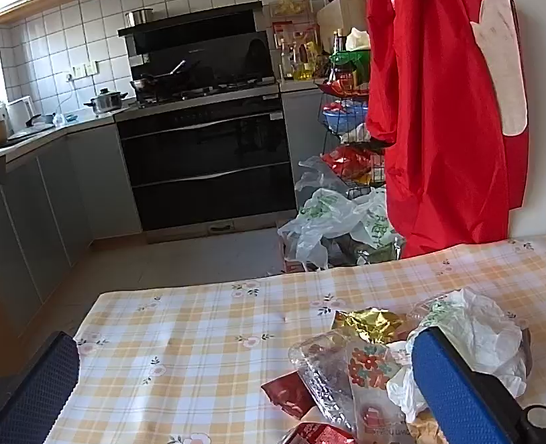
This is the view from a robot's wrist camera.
- Tell me how far into the scene the spot at pixel column 359, row 76 sits, measured from the camera.
1) 150 centimeters
2) 93 centimeters
3) 57 centimeters
4) 36 centimeters
- 1
- how far the spot at pixel column 515, row 381 from the spot at pixel column 260, row 310
1) 25 centimeters
2) 49 centimeters
3) 12 centimeters
4) 97 centimeters
- 2
- With the spot at pixel column 376, row 411 as zero, what's the depth of the spot at pixel column 260, row 310?
1) 18 centimeters
2) 32 centimeters
- 2
- Compute the depth of the spot at pixel column 515, row 381 in camera coordinates.
1) 40 centimeters
2) 28 centimeters
- 1
